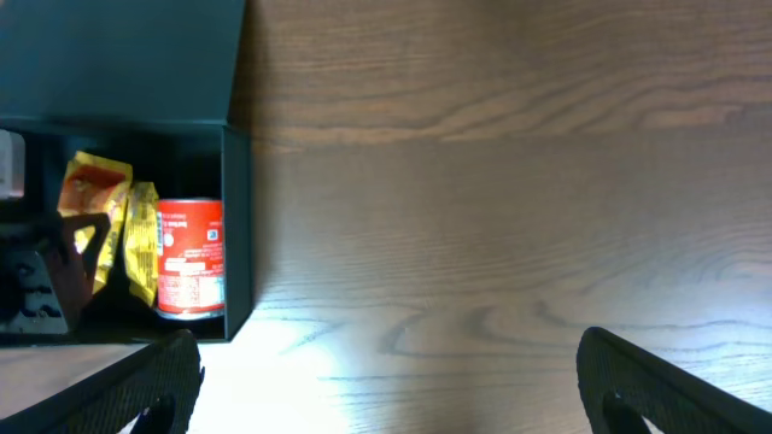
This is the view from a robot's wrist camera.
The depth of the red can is 0.325m.
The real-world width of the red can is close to 0.053m.
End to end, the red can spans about 0.099m.
